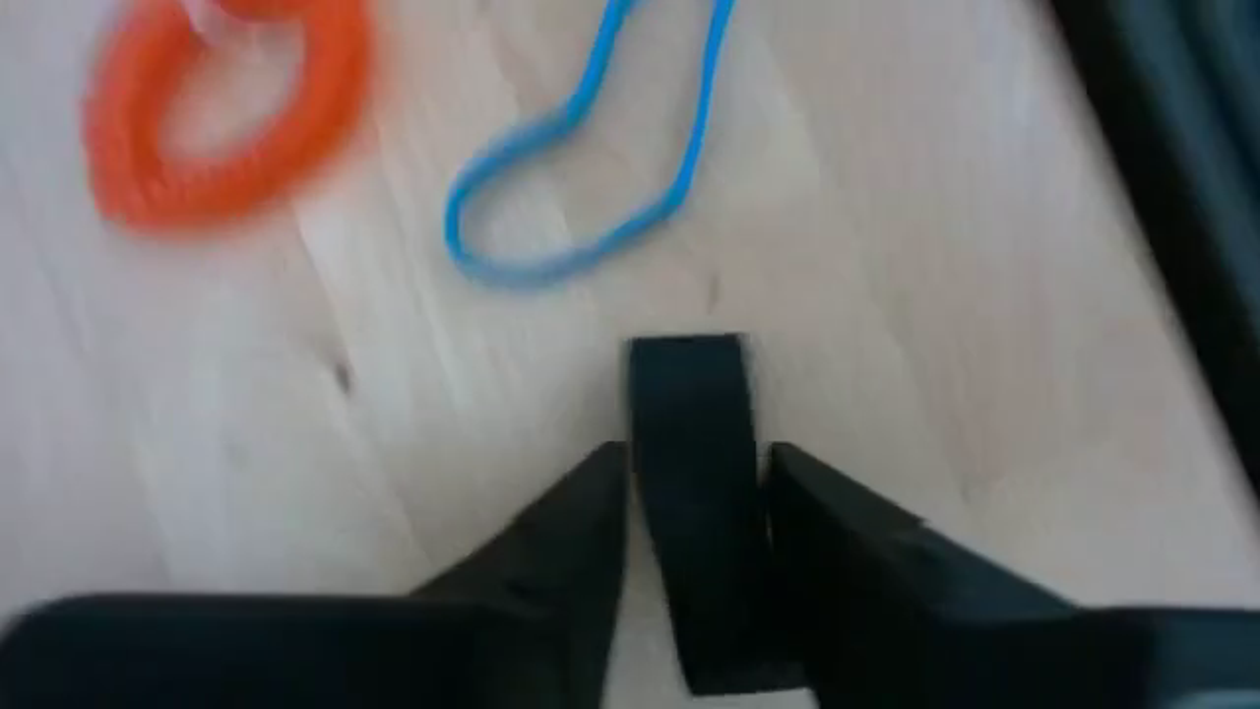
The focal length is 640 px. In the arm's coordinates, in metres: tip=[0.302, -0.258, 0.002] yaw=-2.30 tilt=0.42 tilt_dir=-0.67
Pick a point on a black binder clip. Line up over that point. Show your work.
Black binder clip: pixel (693, 426)
Going straight down, the gripper lands at: (694, 472)
Offset right in the picture ≈ 0.000 m
Offset up in the picture ≈ 0.008 m
Picture right, in the arm's axes = (cos(yaw), sin(yaw)) = (cos(-2.30), sin(-2.30)) = (-0.666, -0.746)
Picture up, in the arm's axes = (-sin(yaw), cos(yaw)) = (0.746, -0.666)
Move = offset right * picture right + offset up * picture up = 0.000 * (-0.666, -0.746) + 0.008 * (0.746, -0.666) = (0.006, -0.005) m
Target = tip + move = (0.302, -0.258) + (0.006, -0.005) = (0.308, -0.263) m
Length of the move = sqrt(0.006^2 + (-0.005)^2) = 0.008 m
Lined up before the move (within 0.02 m)? 0.008 < 0.02, so yes
